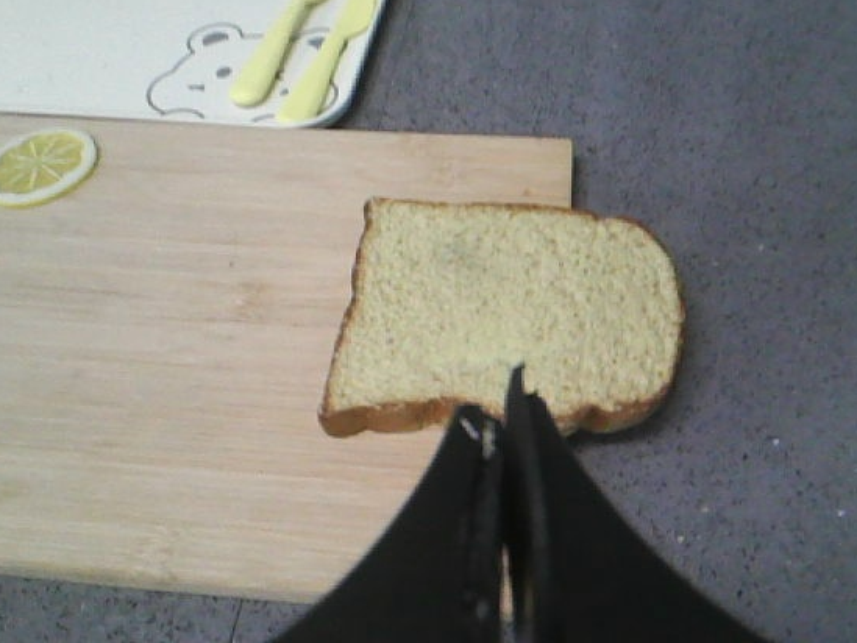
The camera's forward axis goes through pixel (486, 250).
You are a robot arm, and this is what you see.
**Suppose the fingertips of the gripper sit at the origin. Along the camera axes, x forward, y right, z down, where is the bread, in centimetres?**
[20.9, -1.1, -1.5]

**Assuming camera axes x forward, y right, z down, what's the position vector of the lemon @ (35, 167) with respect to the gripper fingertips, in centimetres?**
[28.5, -23.7, -7.5]

